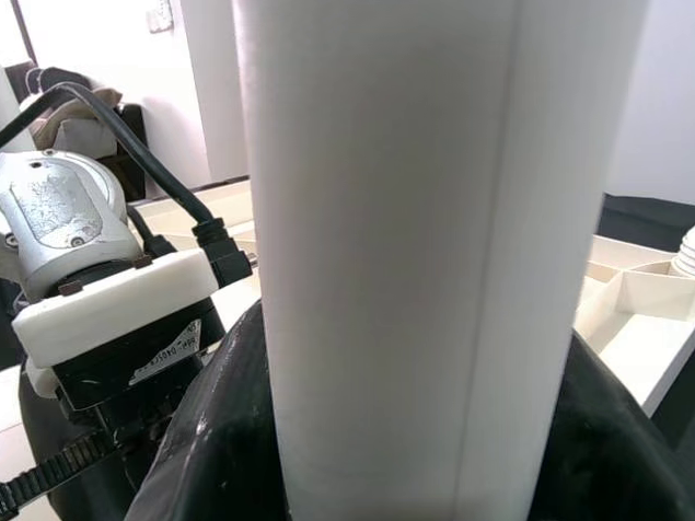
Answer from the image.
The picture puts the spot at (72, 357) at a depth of 11 centimeters.
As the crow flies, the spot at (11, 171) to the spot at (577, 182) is 22 centimeters.
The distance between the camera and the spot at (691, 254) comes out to 33 centimeters.
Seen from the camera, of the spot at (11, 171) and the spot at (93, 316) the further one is the spot at (11, 171).
